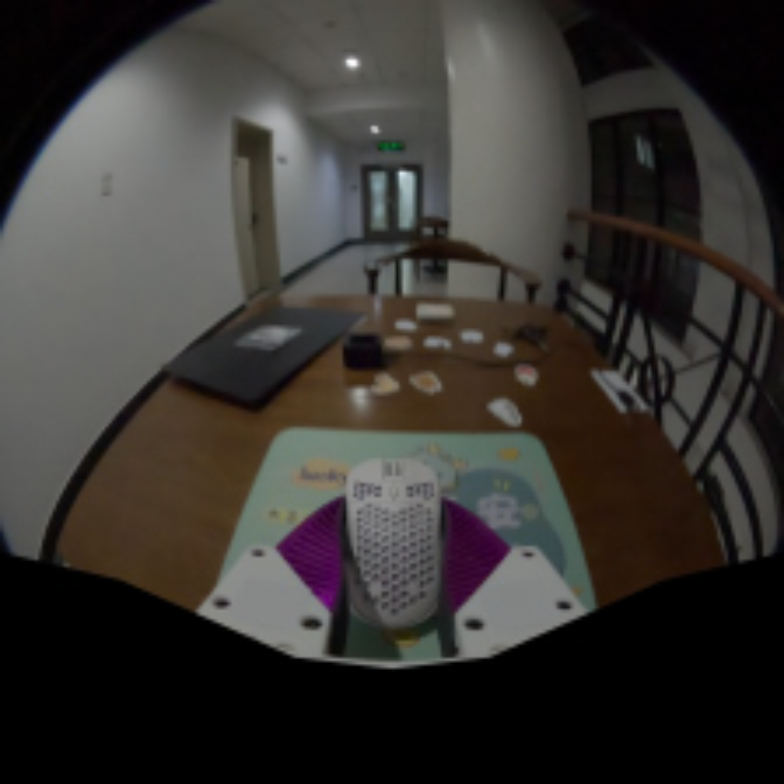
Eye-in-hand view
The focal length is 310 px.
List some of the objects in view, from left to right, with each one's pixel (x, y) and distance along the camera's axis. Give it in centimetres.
- black laptop: [246, 362], 39.8 cm
- small black box: [358, 348], 39.1 cm
- paper sticker: [383, 383], 37.6 cm
- paper sticker: [393, 344], 46.6 cm
- small white box: [425, 313], 54.3 cm
- paper sticker: [425, 379], 38.3 cm
- wooden chair: [435, 250], 122.1 cm
- paper sticker: [505, 411], 32.7 cm
- green mouse pad: [509, 481], 24.3 cm
- paper sticker: [526, 372], 39.7 cm

